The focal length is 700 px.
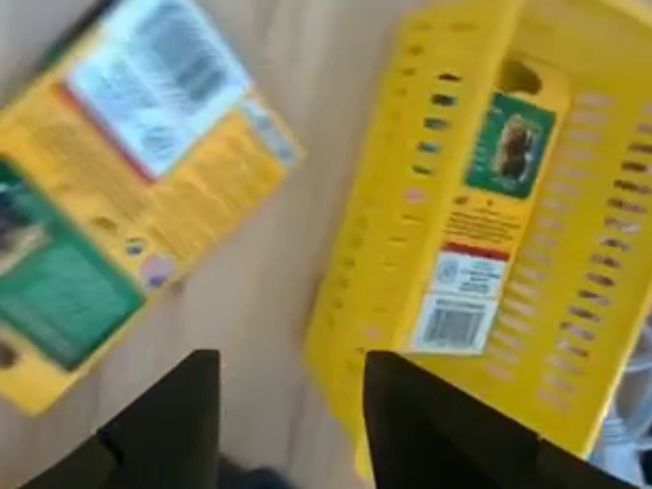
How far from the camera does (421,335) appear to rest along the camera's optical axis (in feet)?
0.895

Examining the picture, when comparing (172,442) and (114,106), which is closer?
(172,442)

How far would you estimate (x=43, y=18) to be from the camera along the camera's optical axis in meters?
0.175

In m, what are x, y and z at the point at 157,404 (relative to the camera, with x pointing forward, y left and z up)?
(0.080, 0.020, -0.019)

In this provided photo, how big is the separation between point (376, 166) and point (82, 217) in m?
0.096

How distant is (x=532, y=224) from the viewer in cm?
28.9

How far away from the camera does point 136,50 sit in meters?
0.180

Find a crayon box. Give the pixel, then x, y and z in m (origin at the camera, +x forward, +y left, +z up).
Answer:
(483, 211), at (0.273, -0.058, 0.012)

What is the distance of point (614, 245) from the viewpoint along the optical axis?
0.267 metres

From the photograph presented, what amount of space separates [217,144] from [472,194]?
108 mm

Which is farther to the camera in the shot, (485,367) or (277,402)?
(485,367)

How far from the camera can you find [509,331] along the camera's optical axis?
292 millimetres

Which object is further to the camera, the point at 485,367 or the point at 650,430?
the point at 650,430

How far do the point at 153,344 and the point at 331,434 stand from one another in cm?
9.1

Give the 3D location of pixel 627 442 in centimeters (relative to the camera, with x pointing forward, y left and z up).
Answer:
(35.3, -14.2, -9.5)

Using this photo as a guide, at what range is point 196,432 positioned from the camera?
2.97 inches

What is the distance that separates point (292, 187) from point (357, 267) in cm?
3.4

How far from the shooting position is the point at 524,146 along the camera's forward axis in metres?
0.272
